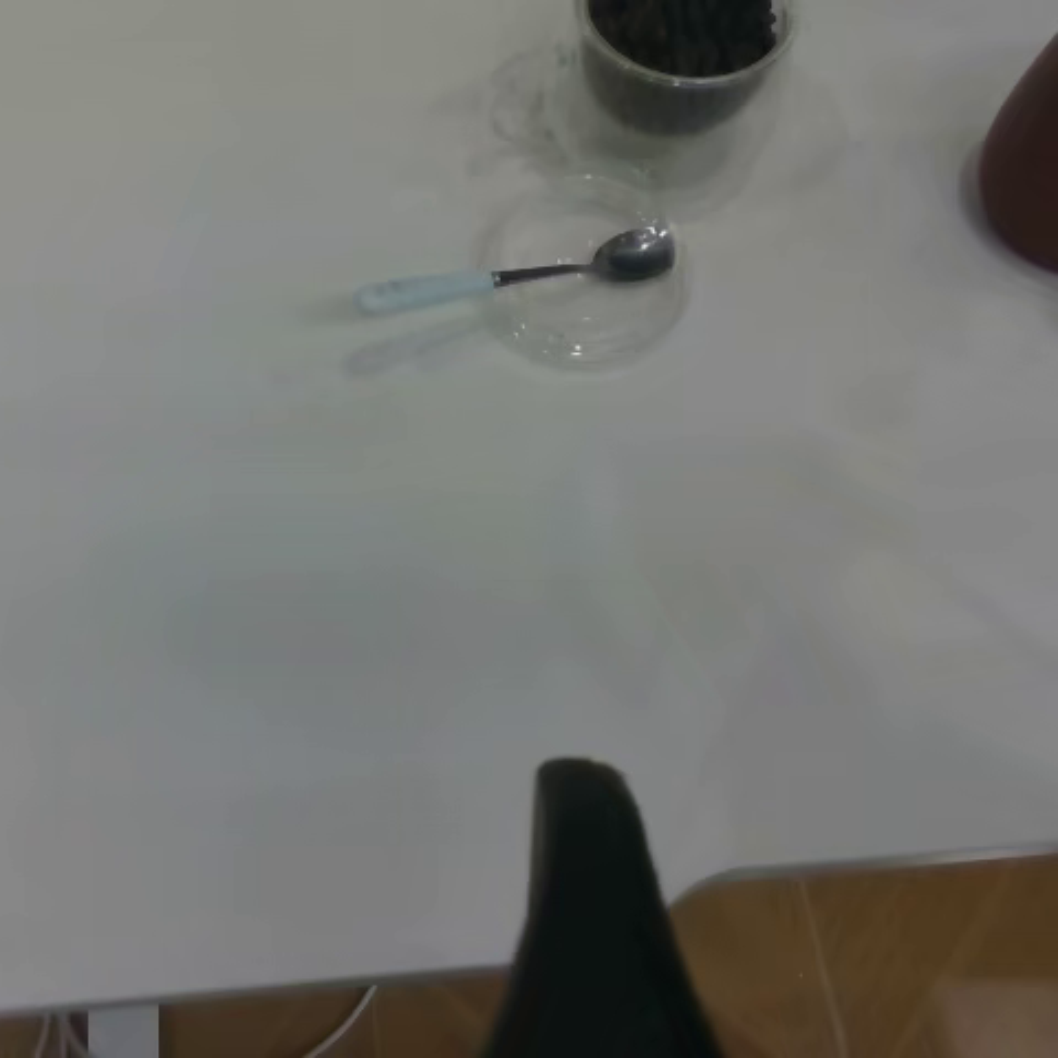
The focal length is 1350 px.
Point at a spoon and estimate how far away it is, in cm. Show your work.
Location: (640, 254)
Edges: (363, 312), (674, 247)
Apparent span = sqrt((674 - 363)^2 + (312 - 247)^2) = 318 px
Real span: about 13.0 cm
Depth = focal length * real span / apparent span = 1350 * 13.0 / 318 = 55.2 cm
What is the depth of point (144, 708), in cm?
48.3
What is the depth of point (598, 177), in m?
0.581
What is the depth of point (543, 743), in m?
0.477
